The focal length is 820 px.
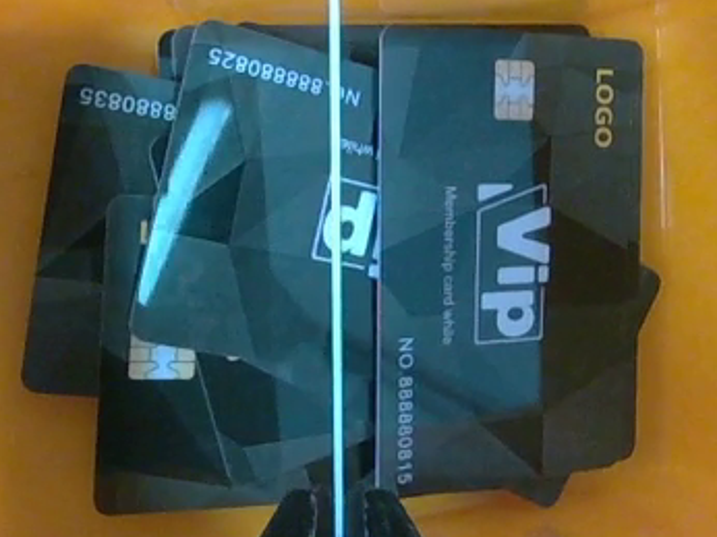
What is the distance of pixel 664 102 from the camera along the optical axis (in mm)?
166

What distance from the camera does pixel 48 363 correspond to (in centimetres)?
12.9

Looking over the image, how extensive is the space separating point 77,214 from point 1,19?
31mm

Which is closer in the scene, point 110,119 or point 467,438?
point 110,119

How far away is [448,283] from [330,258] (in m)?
0.02

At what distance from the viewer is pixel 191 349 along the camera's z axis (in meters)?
0.14

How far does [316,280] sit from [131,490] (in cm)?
4.6

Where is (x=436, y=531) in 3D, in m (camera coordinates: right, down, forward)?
(0.014, 0.049, 0.153)

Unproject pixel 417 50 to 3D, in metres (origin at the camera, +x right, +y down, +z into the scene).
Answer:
(0.010, -0.038, 0.141)

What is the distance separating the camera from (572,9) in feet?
0.49

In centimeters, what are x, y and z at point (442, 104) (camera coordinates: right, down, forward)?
(1.5, -2.9, 14.4)

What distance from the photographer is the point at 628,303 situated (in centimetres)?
16.4

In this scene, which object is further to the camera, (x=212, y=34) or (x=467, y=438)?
(x=467, y=438)

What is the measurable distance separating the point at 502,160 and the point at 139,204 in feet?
0.21

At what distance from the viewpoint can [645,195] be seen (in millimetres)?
167

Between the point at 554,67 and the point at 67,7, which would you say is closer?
the point at 67,7

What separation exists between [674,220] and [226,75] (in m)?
0.10

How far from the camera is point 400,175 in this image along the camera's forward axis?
143 millimetres

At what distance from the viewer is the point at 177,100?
13.0 centimetres

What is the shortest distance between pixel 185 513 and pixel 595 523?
0.08m

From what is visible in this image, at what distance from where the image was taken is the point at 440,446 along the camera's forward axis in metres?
0.15
